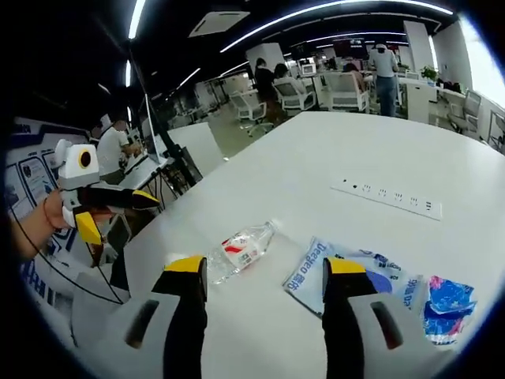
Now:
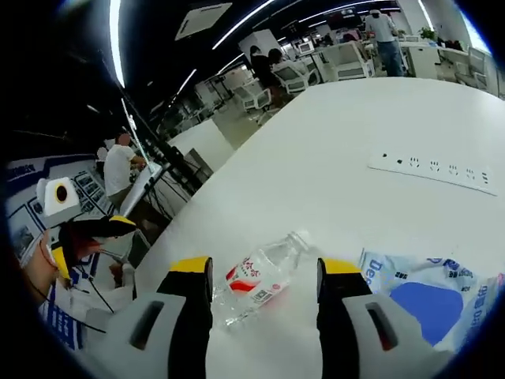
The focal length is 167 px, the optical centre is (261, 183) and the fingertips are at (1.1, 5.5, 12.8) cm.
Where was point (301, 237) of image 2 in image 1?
[275, 224]
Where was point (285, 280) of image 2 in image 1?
[261, 251]
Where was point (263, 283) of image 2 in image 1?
[247, 249]
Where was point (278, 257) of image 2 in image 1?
[258, 235]
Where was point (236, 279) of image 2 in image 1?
[229, 244]
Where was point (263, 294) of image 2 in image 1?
[246, 257]
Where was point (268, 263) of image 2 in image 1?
[252, 237]
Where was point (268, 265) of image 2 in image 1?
[252, 239]
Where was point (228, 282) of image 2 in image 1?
[223, 246]
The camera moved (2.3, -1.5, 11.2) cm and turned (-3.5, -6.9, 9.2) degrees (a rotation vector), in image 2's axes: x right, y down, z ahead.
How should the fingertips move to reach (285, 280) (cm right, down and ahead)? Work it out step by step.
Same point in image 1: (261, 251)
Lens distortion: too large to triangulate
Depth by eye ≈ 17.0 cm
Right of the camera ≈ 2.7 cm
Down from the camera ≈ 11.4 cm
Offset = (right, down, depth) - fingertips = (2.7, 11.4, 17.0) - (1.1, 5.5, 12.8) = (1.6, 5.9, 4.2) cm
Is that point where the fingertips would close? no
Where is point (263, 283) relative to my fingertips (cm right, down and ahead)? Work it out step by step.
Same point in image 1: (247, 249)
Lens distortion: too large to triangulate
Depth by eye ≈ 15.6 cm
Right of the camera ≈ 0.2 cm
Down from the camera ≈ 10.8 cm
Offset = (right, down, depth) - fingertips = (0.2, 10.8, 15.6) - (1.1, 5.5, 12.8) = (-0.9, 5.3, 2.8) cm
Is that point where the fingertips would close? no
